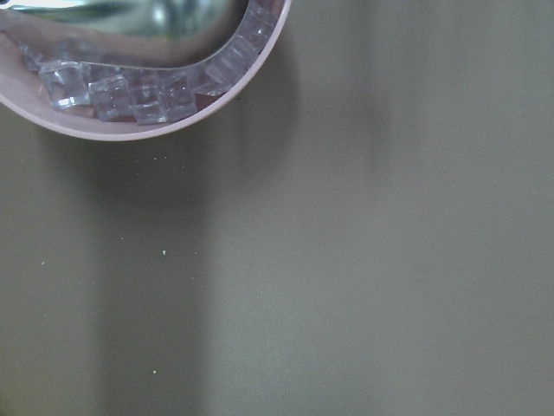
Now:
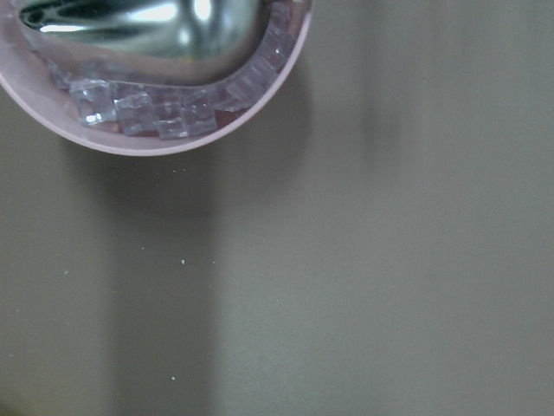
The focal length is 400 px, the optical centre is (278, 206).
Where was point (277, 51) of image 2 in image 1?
[259, 32]
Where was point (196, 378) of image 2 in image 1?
[179, 371]
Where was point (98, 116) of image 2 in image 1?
[71, 100]
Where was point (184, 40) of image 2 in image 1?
[158, 17]
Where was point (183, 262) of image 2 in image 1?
[164, 252]
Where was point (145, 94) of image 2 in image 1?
[121, 77]
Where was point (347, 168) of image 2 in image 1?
[334, 156]
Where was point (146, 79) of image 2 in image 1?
[121, 60]
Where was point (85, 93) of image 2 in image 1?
[56, 75]
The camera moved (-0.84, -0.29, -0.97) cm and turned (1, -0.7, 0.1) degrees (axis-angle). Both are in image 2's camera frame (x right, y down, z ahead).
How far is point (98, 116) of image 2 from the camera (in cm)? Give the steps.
Match in image 1: (71, 100)
Lens distortion: small
Corrected for the turn = (71, 100) rotated by (-1, 0.7, -0.1) degrees = (78, 108)
Shift in x = 78 - 98 = -20 px
Pixels from centre = 78 - 278 = -200 px
Depth = (focal length * move right - pixels from centre * move ahead) / shift = (400 * (-0.84) - (-200) * (-0.97)) / (-20) = (-336 - 194) / (-20) = -530 / (-20) = 26.5 cm
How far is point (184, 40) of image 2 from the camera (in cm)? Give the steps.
Match in image 1: (158, 17)
Lens distortion: small
Corrected for the turn = (158, 17) rotated by (-1, 0.7, -0.1) degrees = (164, 26)
Shift in x = 164 - 184 = -20 px
Pixels from centre = 164 - 278 = -114 px
Depth = (focal length * move right - pixels from centre * move ahead) / shift = (400 * (-0.84) - (-114) * (-0.97)) / (-20) = (-336 - 110.58) / (-20) = -446.58 / (-20) = 22.3 cm
